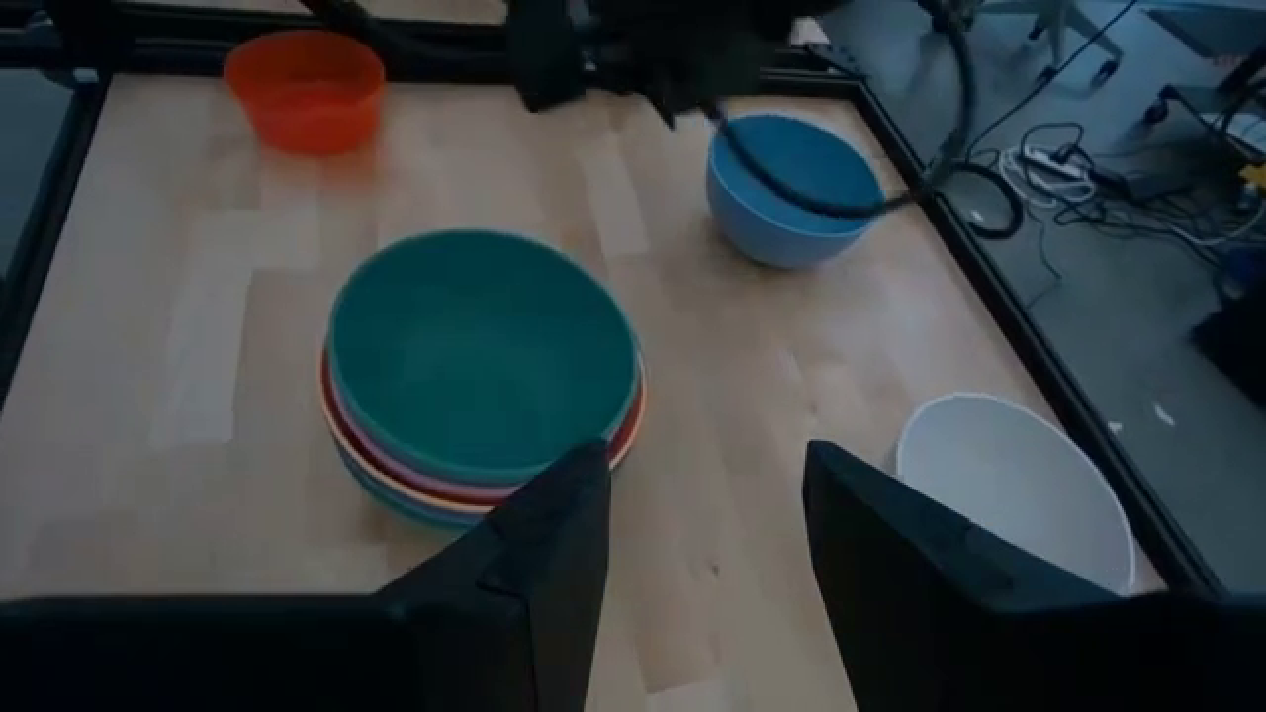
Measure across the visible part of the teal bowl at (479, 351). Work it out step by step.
Real size ~ 15.1 cm
Edges: (331, 356), (635, 356)
Apparent size = 635 - 331 = 304 px
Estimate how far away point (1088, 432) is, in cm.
50.1
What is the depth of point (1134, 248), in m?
2.041
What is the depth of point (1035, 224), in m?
2.000
